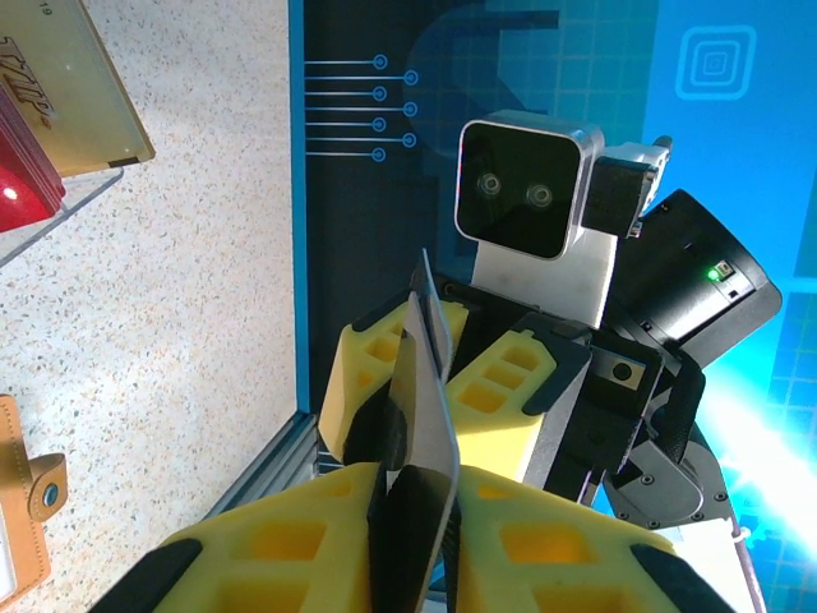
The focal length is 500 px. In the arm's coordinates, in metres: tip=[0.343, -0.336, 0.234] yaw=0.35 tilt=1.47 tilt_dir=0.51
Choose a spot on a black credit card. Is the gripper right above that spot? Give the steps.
Black credit card: at (428, 385)
Going straight down, the gripper lands: left of the image
Error right in the image ≈ -0.003 m
Error up in the image ≈ 0.023 m
Image right, in the arm's axes = (cos(yaw), sin(yaw)) = (cos(0.35), sin(0.35)) = (0.939, 0.343)
Image up, in the arm's axes = (-sin(yaw), cos(yaw)) = (-0.343, 0.939)
Move = error right · image right + error up · image up = -0.003 · (0.939, 0.343) + 0.023 · (-0.343, 0.939) = (-0.011, 0.021) m
New position = tip + move = (0.343, -0.336) + (-0.011, 0.021) = (0.332, -0.315) m
Distance to move = √((-0.011)² + 0.021²) = 0.024 m
Lined up (within 0.02 m)? 0.024 ≥ 0.02, so no
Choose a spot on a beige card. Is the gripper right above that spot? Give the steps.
Beige card: at (64, 77)
Going straight down, the gripper lands: left of the image
Error right in the image ≈ 0.110 m
Error up in the image ≈ 0.088 m
Image right, in the arm's axes = (cos(yaw), sin(yaw)) = (cos(0.35), sin(0.35)) = (0.939, 0.343)
Image up, in the arm's axes = (-sin(yaw), cos(yaw)) = (-0.343, 0.939)
Move = error right · image right + error up · image up = 0.110 · (0.939, 0.343) + 0.088 · (-0.343, 0.939) = (0.073, 0.120) m
New position = tip + move = (0.343, -0.336) + (0.073, 0.120) = (0.416, -0.216) m
Distance to move = √(0.073² + 0.120²) = 0.140 m
Lined up (within 0.02 m)? 0.140 ≥ 0.02, so no
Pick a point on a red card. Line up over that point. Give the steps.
Red card: at (19, 179)
Going straight down, the gripper lands: left of the image
Error right in the image ≈ 0.089 m
Error up in the image ≈ 0.051 m
Image right, in the arm's axes = (cos(yaw), sin(yaw)) = (cos(0.35), sin(0.35)) = (0.939, 0.343)
Image up, in the arm's axes = (-sin(yaw), cos(yaw)) = (-0.343, 0.939)
Move = error right · image right + error up · image up = 0.089 · (0.939, 0.343) + 0.051 · (-0.343, 0.939) = (0.066, 0.078) m
New position = tip + move = (0.343, -0.336) + (0.066, 0.078) = (0.409, -0.258) m
Distance to move = √(0.066² + 0.078²) = 0.102 m
Already lined up (within 0.02 m)? 0.102 ≥ 0.02, so no
